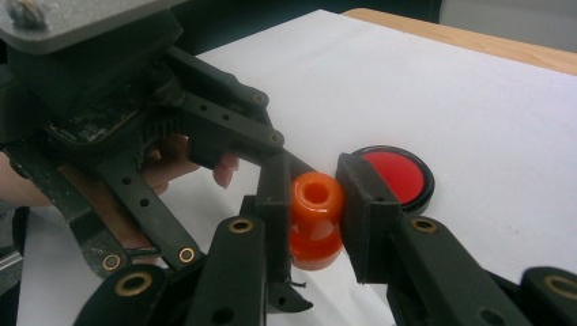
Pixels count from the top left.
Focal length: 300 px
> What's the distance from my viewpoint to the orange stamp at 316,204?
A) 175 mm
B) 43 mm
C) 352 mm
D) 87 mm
D)
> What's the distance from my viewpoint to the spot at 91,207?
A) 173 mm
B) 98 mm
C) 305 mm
B)
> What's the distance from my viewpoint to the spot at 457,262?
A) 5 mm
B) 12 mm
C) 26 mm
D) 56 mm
D)
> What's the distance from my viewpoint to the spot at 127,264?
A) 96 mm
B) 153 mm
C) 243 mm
A)
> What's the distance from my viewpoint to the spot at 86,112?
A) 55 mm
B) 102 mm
B)
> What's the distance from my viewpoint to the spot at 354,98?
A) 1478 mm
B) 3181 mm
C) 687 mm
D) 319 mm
D)
